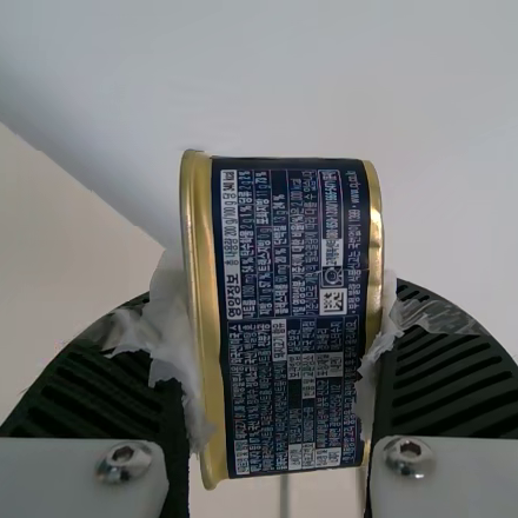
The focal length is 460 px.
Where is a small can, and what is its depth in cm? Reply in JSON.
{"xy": [283, 234], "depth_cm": 10.5}
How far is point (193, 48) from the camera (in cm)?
49.2
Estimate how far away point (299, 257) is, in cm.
10.6
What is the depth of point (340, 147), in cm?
59.9
